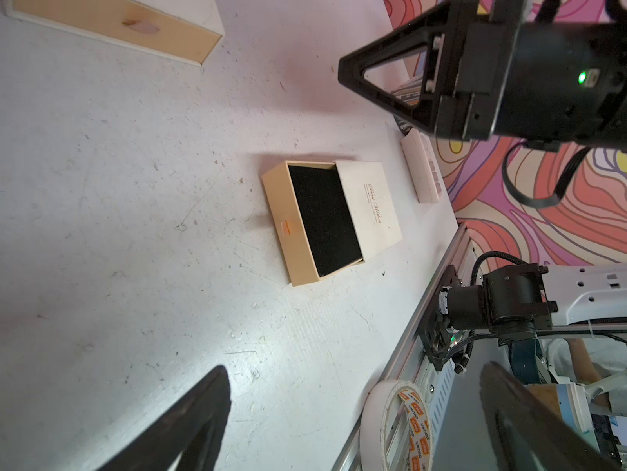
How far should the end effector advance along its axis to be level with the drawer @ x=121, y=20? (Unit: inches)
4.5 inches.
Side offset from my fingertips to the drawer? (Unit: inches)
4.9 inches to the left.
